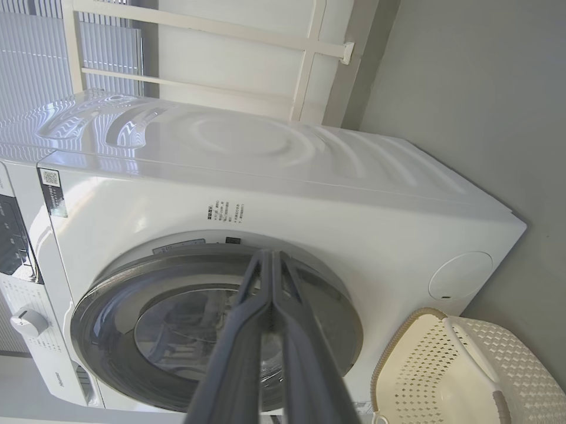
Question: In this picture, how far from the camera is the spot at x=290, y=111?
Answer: Approximately 41.1 in.

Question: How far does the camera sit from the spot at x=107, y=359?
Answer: Approximately 17.0 in.

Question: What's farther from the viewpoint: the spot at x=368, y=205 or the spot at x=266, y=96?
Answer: The spot at x=266, y=96.

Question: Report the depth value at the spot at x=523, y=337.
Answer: Approximately 16.5 in.

